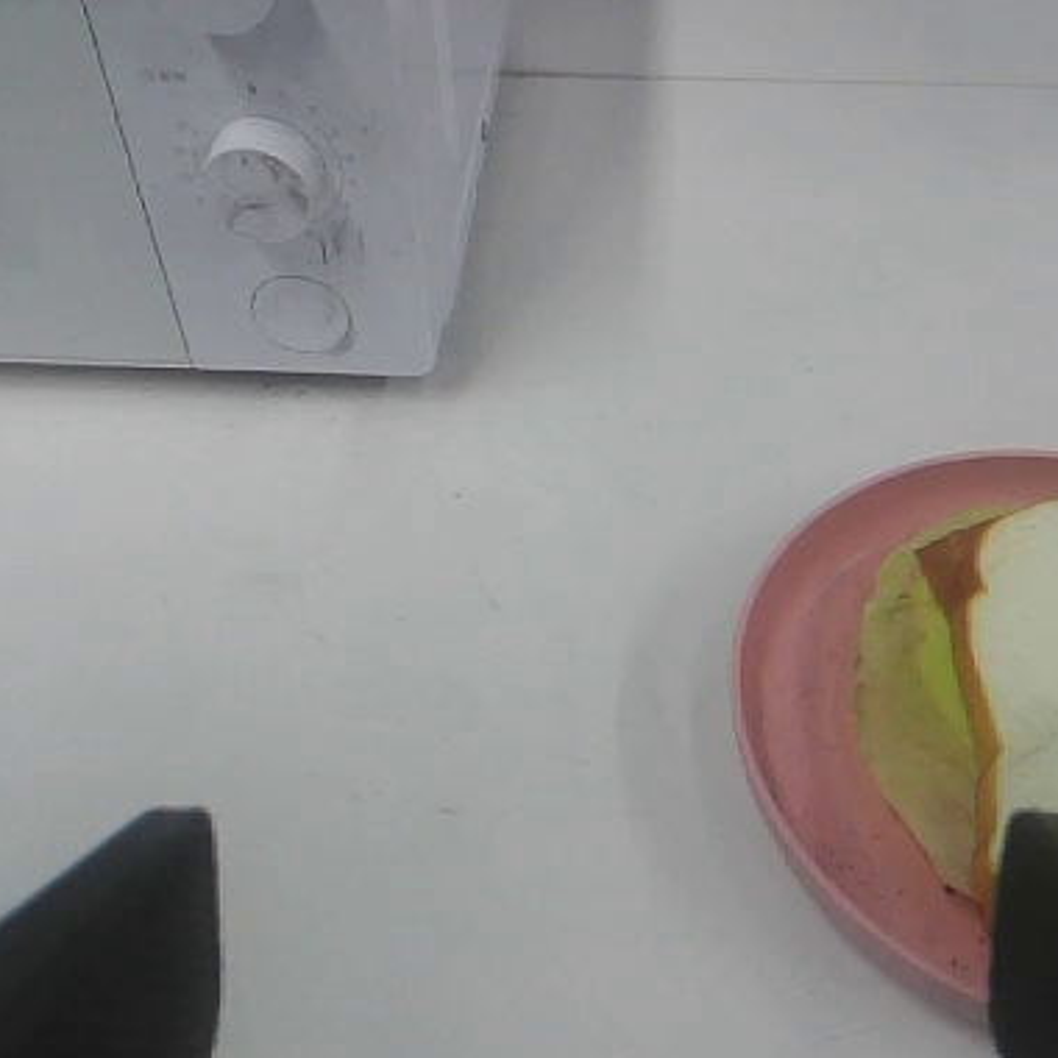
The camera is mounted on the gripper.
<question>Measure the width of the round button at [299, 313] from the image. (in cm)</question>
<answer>3.5 cm</answer>
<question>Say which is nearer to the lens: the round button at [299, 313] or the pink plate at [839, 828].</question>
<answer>the pink plate</answer>
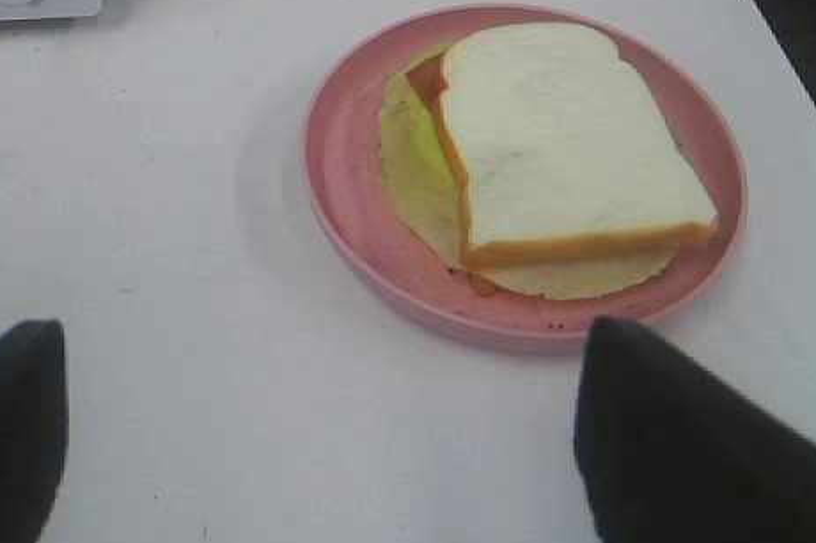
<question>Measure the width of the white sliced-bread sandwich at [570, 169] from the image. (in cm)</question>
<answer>10.4 cm</answer>
